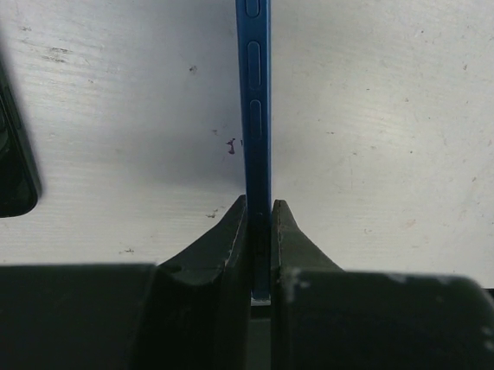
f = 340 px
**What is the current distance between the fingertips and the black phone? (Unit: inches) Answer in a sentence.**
The distance from the fingertips to the black phone is 4.4 inches.

